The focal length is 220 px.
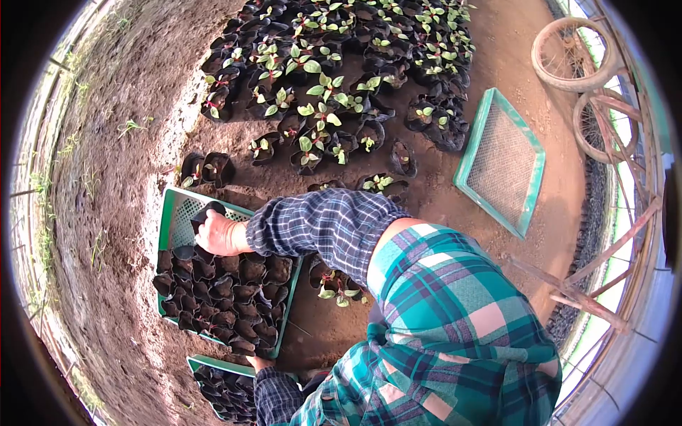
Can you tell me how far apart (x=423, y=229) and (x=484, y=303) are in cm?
10.0

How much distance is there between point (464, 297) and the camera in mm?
128

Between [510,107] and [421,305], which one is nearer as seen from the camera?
[421,305]

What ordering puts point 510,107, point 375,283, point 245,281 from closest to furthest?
1. point 375,283
2. point 245,281
3. point 510,107

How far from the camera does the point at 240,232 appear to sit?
1.292ft

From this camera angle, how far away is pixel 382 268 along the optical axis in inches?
7.92

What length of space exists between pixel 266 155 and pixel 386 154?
32.3 centimetres

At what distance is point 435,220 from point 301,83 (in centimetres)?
56.2

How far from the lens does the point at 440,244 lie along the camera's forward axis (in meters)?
0.183

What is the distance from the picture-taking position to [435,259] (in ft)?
0.555

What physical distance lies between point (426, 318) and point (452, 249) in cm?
6.8

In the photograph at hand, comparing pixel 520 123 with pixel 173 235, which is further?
pixel 520 123

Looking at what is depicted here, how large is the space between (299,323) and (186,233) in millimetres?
434

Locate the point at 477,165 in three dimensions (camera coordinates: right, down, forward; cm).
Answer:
(45.3, -18.1, 63.3)

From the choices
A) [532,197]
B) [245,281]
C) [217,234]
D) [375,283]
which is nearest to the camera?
[375,283]

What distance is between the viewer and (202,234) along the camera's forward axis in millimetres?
402

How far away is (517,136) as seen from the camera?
2.212 feet

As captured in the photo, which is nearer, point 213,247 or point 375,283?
point 375,283

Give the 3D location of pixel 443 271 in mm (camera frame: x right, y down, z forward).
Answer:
(76, 41, 153)

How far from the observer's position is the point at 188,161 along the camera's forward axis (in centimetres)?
43.9

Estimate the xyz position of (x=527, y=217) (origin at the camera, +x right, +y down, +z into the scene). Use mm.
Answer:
(772, -8, 690)

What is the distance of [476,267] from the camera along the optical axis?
14.7 centimetres
